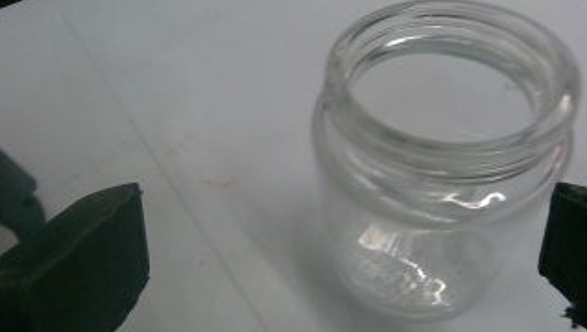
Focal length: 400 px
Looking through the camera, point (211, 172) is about 0.224 m away.
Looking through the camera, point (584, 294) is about 0.077 m away.
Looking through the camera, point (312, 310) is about 0.170 m away.
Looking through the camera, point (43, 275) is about 0.058 m away.
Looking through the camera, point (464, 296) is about 0.165 m away.
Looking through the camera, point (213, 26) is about 0.312 m away.
